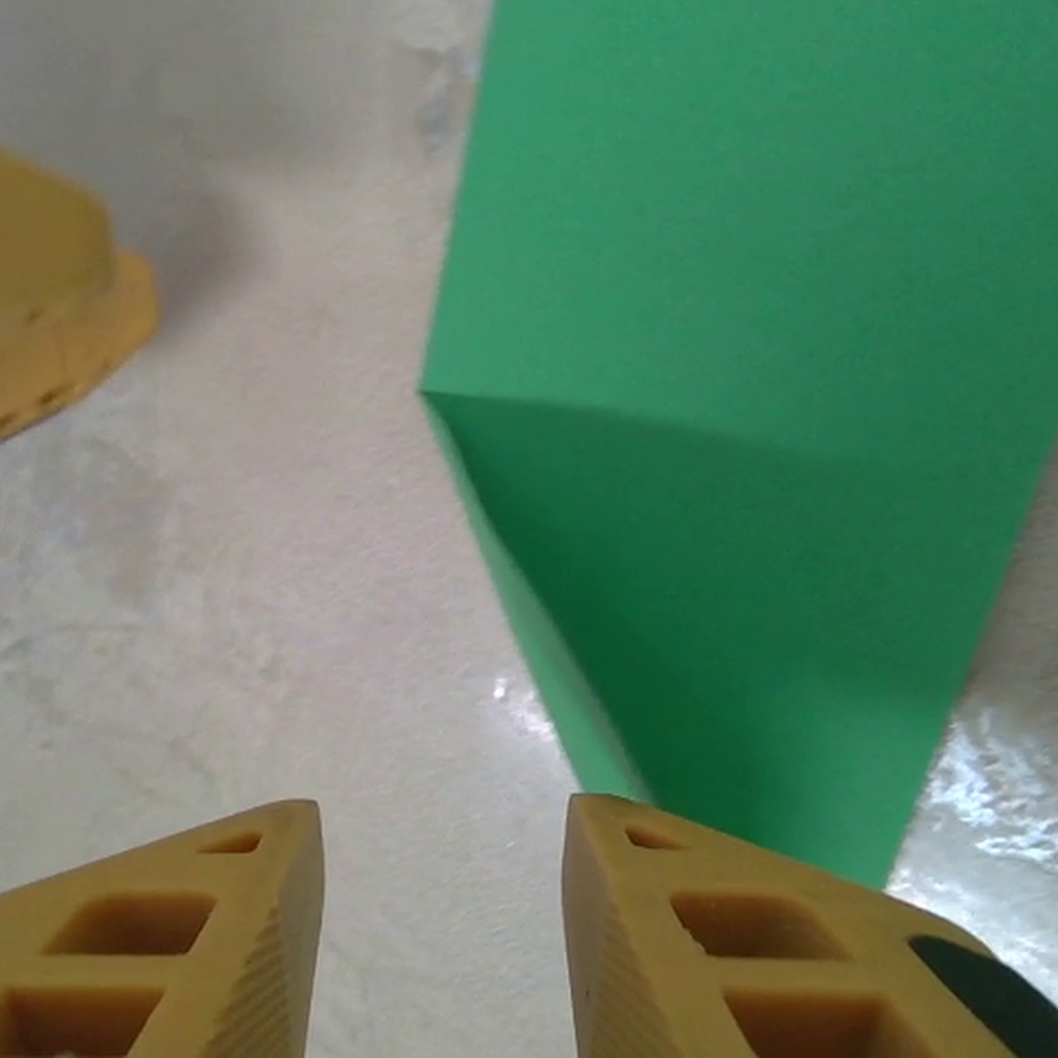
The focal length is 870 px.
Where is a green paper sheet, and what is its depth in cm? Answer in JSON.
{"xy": [785, 254], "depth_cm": 12.0}
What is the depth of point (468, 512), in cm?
16.0
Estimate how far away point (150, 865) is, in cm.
7.5
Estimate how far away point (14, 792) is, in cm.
29.3
